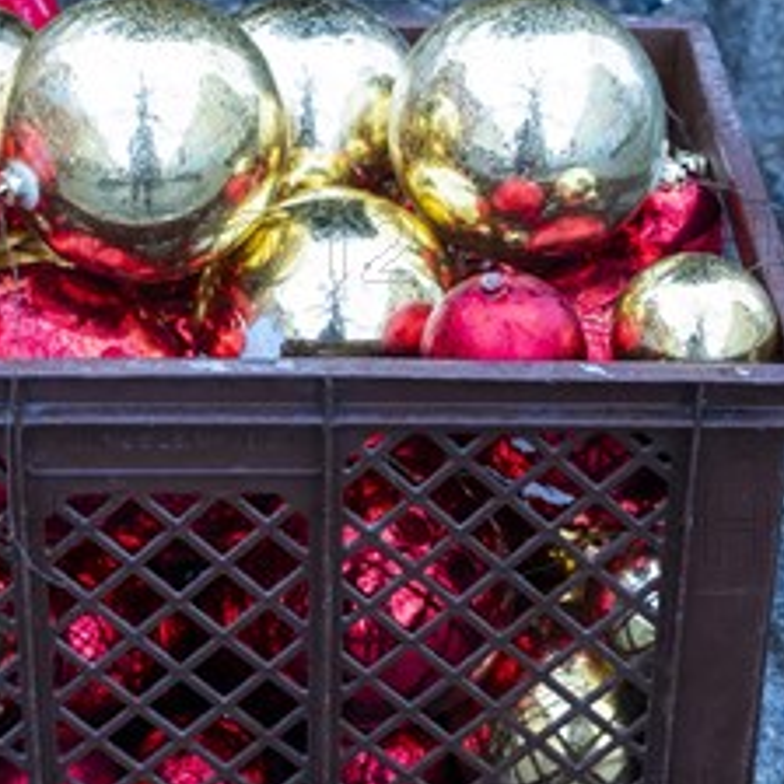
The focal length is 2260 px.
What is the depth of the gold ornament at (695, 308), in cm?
144.4
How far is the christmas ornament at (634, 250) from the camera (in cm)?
165.8
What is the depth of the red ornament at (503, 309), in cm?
141.6
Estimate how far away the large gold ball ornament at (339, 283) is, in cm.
147.9
